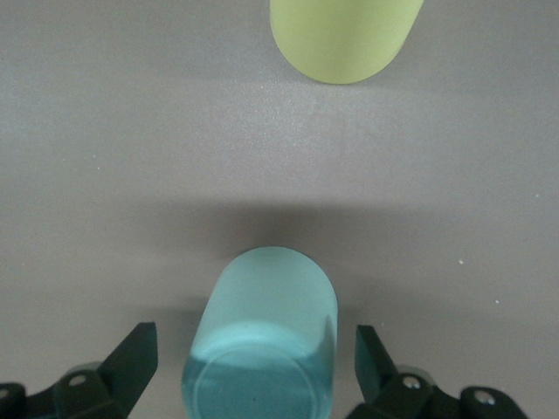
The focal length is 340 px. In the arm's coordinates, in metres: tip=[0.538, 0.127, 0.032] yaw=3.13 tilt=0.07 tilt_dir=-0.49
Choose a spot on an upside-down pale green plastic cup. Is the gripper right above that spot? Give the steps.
Upside-down pale green plastic cup: pixel (261, 341)
Going straight down, the gripper lands at: (259, 333)
Offset right in the picture ≈ 0.007 m
Offset up in the picture ≈ 0.019 m (measured parallel to the ground, though from here the point appears below the landing spot)
Picture right, in the arm's axes = (cos(yaw), sin(yaw)) = (cos(3.13), sin(3.13)) = (-1.000, 0.012)
Picture up, in the arm's axes = (-sin(yaw), cos(yaw)) = (-0.012, -1.000)
Move = offset right × picture right + offset up × picture up = 0.007 × (-1.000, 0.012) + 0.019 × (-0.012, -1.000) = (-0.007, -0.019) m
New position = tip + move = (0.538, 0.127) + (-0.007, -0.019) = (0.531, 0.108) m
Length of the move = √((-0.007)² + (-0.019)²) = 0.02025 m
Lined up (within 0.02 m)? 0.02025 ≥ 0.02, so no
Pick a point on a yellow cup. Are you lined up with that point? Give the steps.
Yellow cup: pixel (345, 34)
Going straight down, the gripper lands at: (259, 333)
Offset right in the picture ≈ 0.039 m
Offset up in the picture ≈ 0.133 m
Picture right, in the arm's axes = (cos(yaw), sin(yaw)) = (cos(3.13), sin(3.13)) = (-1.000, 0.012)
Picture up, in the arm's axes = (-sin(yaw), cos(yaw)) = (-0.012, -1.000)
Move = offset right × picture right + offset up × picture up = 0.039 × (-1.000, 0.012) + 0.133 × (-0.012, -1.000) = (-0.041, -0.133) m
New position = tip + move = (0.538, 0.127) + (-0.041, -0.133) = (0.497, -0.006) m
Length of the move = √((-0.041)² + (-0.133)²) = 0.139 m
Lined up (within 0.02 m)? 0.139 ≥ 0.02, so no
